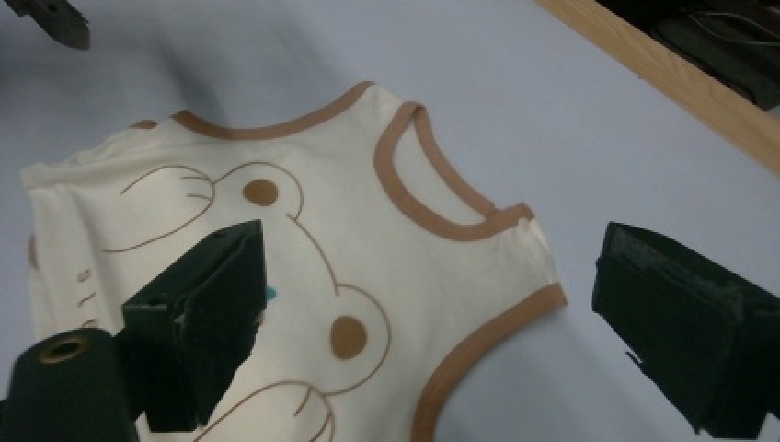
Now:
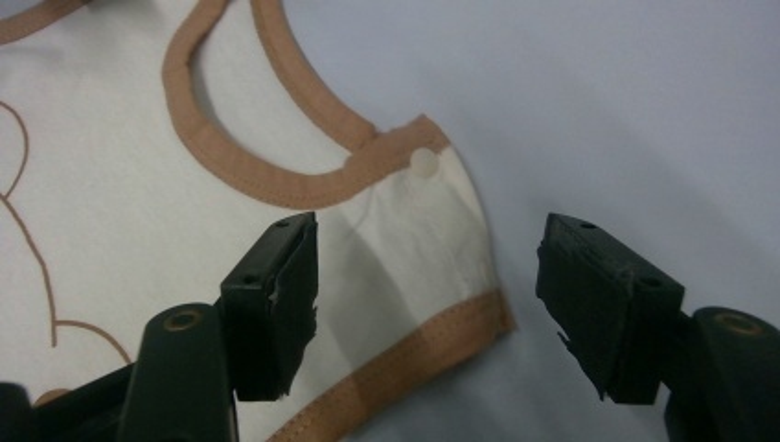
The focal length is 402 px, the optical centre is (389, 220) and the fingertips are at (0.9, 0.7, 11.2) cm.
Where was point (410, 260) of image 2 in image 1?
[521, 268]
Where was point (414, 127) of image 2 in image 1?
[519, 207]
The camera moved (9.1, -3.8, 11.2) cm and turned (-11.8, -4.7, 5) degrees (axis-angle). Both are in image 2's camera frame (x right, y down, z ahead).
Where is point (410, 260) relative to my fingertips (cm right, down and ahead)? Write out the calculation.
Same point in image 1: (521, 268)
Lens distortion: small
Corrected for the turn = (521, 268) rotated by (11.8, 4.7, -5) degrees = (559, 172)
Parallax in x = 559 - 410 = 149 px
Pixels from centre = 559 - 389 = 170 px
Depth = (focal length * move right - pixels from centre * move ahead) / parallax = (402 * 9.1 - 170 * 11.2) / 149 = (3658.2 - 1904) / 149 = 1754.2 / 149 = 11.8 cm
Right of the camera = (x - centre x) * depth / focal length = (410 - 389) * 11.8 / 402 = 0.6 cm
Down from the camera = (y - centre y) * depth / focal length = (260 - 220) * 11.8 / 402 = 1.2 cm
From the fingertips = (right, down, depth) - fingertips = (0.6, 1.2, 11.8) - (0.9, 0.7, 11.2) = (-0.3, 0.5, 0.6) cm
Between the fingers? yes
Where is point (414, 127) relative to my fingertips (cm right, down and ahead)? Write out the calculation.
Same point in image 1: (519, 207)
Lens distortion: small
Corrected for the turn = (519, 207) rotated by (11.8, 4.7, -5) degrees = (556, 107)
Parallax in x = 556 - 414 = 142 px
Pixels from centre = 556 - 389 = 167 px
Depth = (focal length * move right - pixels from centre * move ahead) / parallax = (402 * 9.1 - 167 * 11.2) / 142 = (3658.2 - 1870.4) / 142 = 1787.8 / 142 = 12.6 cm
Right of the camera = (x - centre x) * depth / focal length = (414 - 389) * 12.6 / 402 = 0.8 cm
Down from the camera = (y - centre y) * depth / focal length = (127 - 220) * 12.6 / 402 = -2.9 cm
From the fingertips = (right, down, depth) - fingertips = (0.8, -2.9, 12.6) - (0.9, 0.7, 11.2) = (-0.1, -3.6, 1.4) cm
Between the fingers? no
